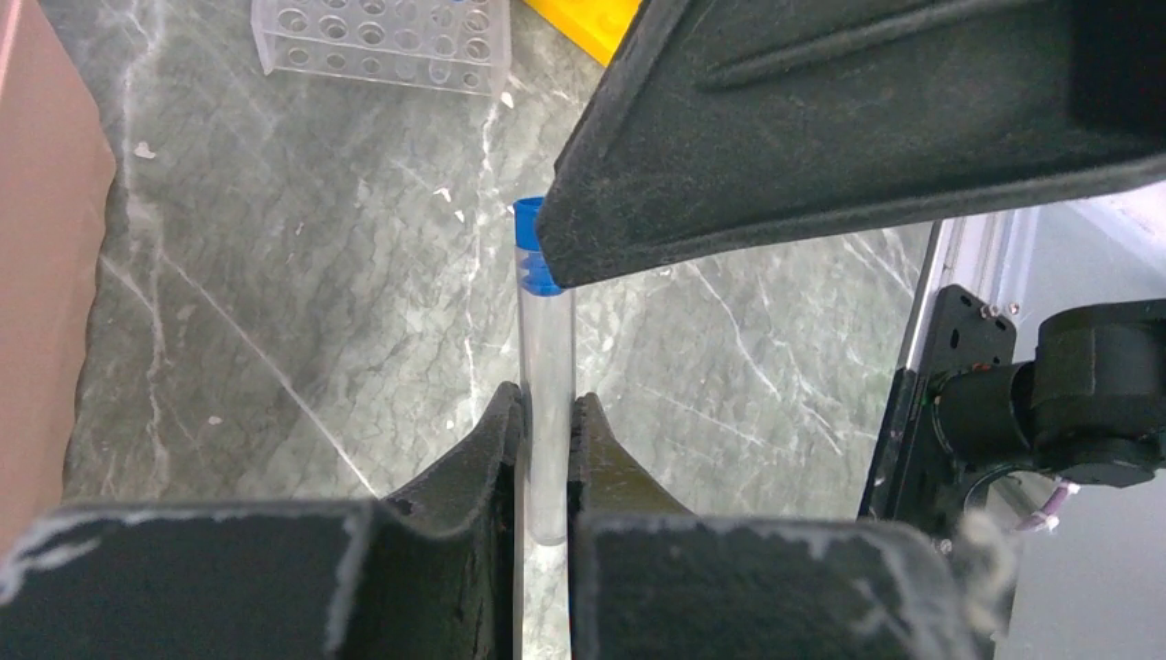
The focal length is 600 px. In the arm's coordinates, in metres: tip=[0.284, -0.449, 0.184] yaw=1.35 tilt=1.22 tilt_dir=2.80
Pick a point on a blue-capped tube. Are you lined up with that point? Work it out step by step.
Blue-capped tube: pixel (545, 301)
Spot straight below the gripper: (467, 464)
Gap right in the image ≈ -0.011 m (measured parallel to the ground, though from here the point appears right of the landing spot)
Gap up in the image ≈ 0.014 m
Image right, in the arm's axes = (cos(yaw), sin(yaw)) = (cos(1.35), sin(1.35)) = (0.219, 0.976)
Image up, in the arm's axes = (-sin(yaw), cos(yaw)) = (-0.976, 0.219)
Move = gap right × image right + gap up × image up = -0.011 × (0.219, 0.976) + 0.014 × (-0.976, 0.219) = (-0.016, -0.008) m
Goal = tip + move = (0.284, -0.449) + (-0.016, -0.008) = (0.268, -0.457) m
Distance to move = √((-0.016)² + (-0.008)²) = 0.018 m
Lined up (within 0.02 m)? 0.018 < 0.02, so yes
